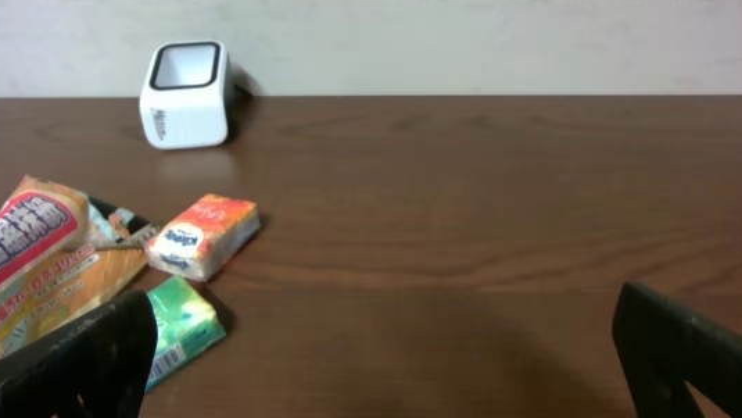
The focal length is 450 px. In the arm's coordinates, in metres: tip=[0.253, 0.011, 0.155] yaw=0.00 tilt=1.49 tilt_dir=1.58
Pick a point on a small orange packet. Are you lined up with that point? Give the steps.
Small orange packet: at (203, 236)
Spot straight below the gripper: below the picture
Error right in the picture ≈ -0.129 m
Error up in the picture ≈ 0.184 m
Picture right, in the arm's axes = (cos(yaw), sin(yaw)) = (cos(0.00), sin(0.00)) = (1.000, 0.000)
Picture up, in the arm's axes = (-sin(yaw), cos(yaw)) = (0.000, 1.000)
Move = error right × picture right + error up × picture up = -0.129 × (1.000, 0.000) + 0.184 × (0.000, 1.000) = (-0.129, 0.184) m
New position = tip + move = (0.253, 0.011) + (-0.129, 0.184) = (0.124, 0.195) m
Length of the move = √((-0.129)² + 0.184²) = 0.225 m
Lined up (within 0.02 m)? 0.225 ≥ 0.02, so no
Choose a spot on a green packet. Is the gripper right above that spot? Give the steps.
Green packet: at (180, 322)
Spot straight below the gripper: below the picture
Error right in the picture ≈ -0.122 m
Error up in the picture ≈ 0.118 m
Picture right, in the arm's axes = (cos(yaw), sin(yaw)) = (cos(0.00), sin(0.00)) = (1.000, 0.000)
Picture up, in the arm's axes = (-sin(yaw), cos(yaw)) = (0.000, 1.000)
Move = error right × picture right + error up × picture up = -0.122 × (1.000, 0.000) + 0.118 × (0.000, 1.000) = (-0.122, 0.118) m
New position = tip + move = (0.253, 0.011) + (-0.122, 0.118) = (0.131, 0.129) m
Length of the move = √((-0.122)² + 0.118²) = 0.170 m
Lined up (within 0.02 m)? 0.170 ≥ 0.02, so no
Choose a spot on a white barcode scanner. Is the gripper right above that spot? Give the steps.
White barcode scanner: at (189, 95)
Spot straight below the gripper: below the picture
Error right in the picture ≈ -0.203 m
Error up in the picture ≈ 0.375 m
Picture right, in the arm's axes = (cos(yaw), sin(yaw)) = (cos(0.00), sin(0.00)) = (1.000, 0.000)
Picture up, in the arm's axes = (-sin(yaw), cos(yaw)) = (0.000, 1.000)
Move = error right × picture right + error up × picture up = -0.203 × (1.000, 0.000) + 0.375 × (0.000, 1.000) = (-0.203, 0.375) m
New position = tip + move = (0.253, 0.011) + (-0.203, 0.375) = (0.050, 0.386) m
Length of the move = √((-0.203)² + 0.375²) = 0.426 m
Lined up (within 0.02 m)? 0.426 ≥ 0.02, so no
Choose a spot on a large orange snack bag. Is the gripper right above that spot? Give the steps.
Large orange snack bag: at (21, 267)
Spot straight below the gripper: below the picture
Error right in the picture ≈ -0.211 m
Error up in the picture ≈ 0.128 m
Picture right, in the arm's axes = (cos(yaw), sin(yaw)) = (cos(0.00), sin(0.00)) = (1.000, 0.000)
Picture up, in the arm's axes = (-sin(yaw), cos(yaw)) = (0.000, 1.000)
Move = error right × picture right + error up × picture up = -0.211 × (1.000, 0.000) + 0.128 × (0.000, 1.000) = (-0.211, 0.128) m
New position = tip + move = (0.253, 0.011) + (-0.211, 0.128) = (0.042, 0.139) m
Length of the move = √((-0.211)² + 0.128²) = 0.247 m
Lined up (within 0.02 m)? 0.247 ≥ 0.02, so no
